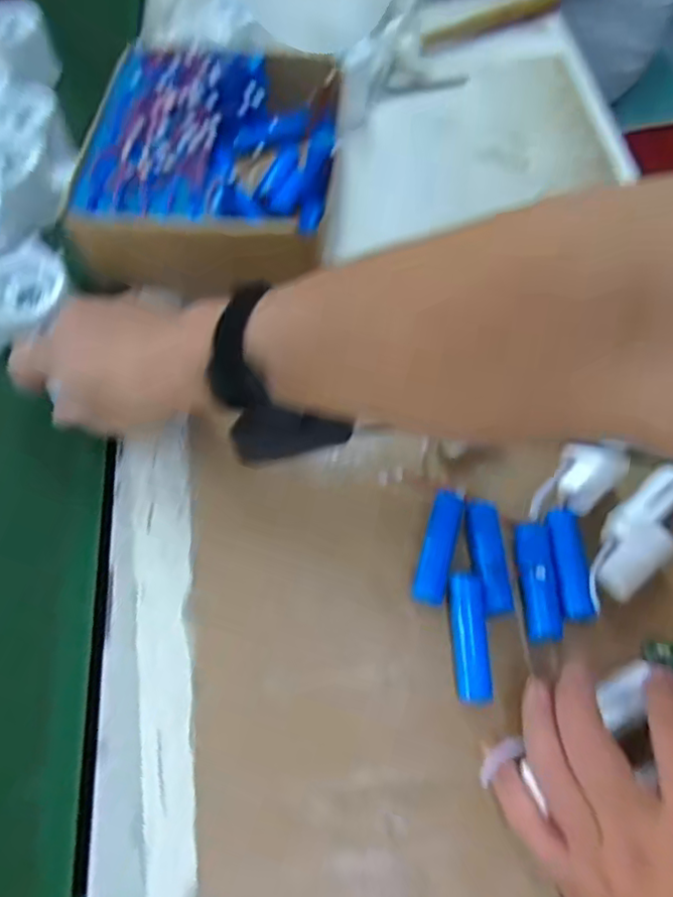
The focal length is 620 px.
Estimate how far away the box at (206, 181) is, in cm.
49.8
